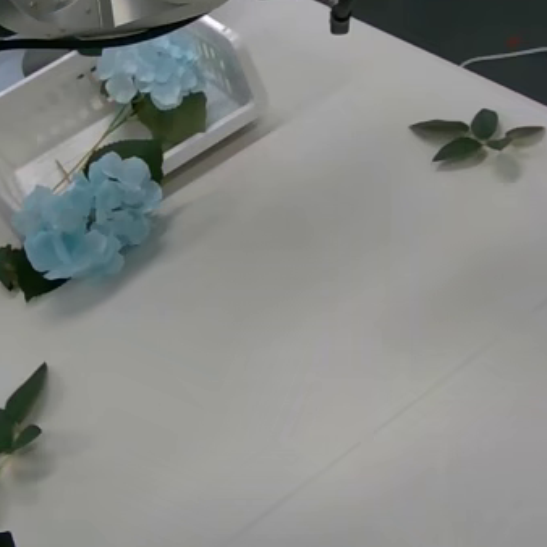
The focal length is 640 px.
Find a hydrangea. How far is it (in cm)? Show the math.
Position in the image: (165, 70)
Edge pixels: (105, 86), (199, 66)
Apparent span = sqrt((199 - 105)^2 + (86 - 66)^2) = 96 px
True span: about 11.9 cm
Distance from the camera = focal length * true span / apparent span = 640 * 11.9 / 96 = 79.3 cm
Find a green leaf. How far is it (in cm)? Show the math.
Position in the image: (20, 405)
Edge pixels: (10, 418), (46, 365)
Apparent span = sqrt((46 - 10)^2 + (418 - 365)^2) = 64 px
True span: about 6.3 cm
Distance from the camera = focal length * true span / apparent span = 640 * 6.3 / 64 = 63.0 cm
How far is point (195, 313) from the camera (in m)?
0.664
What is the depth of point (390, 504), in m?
0.471
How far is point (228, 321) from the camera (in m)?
0.643
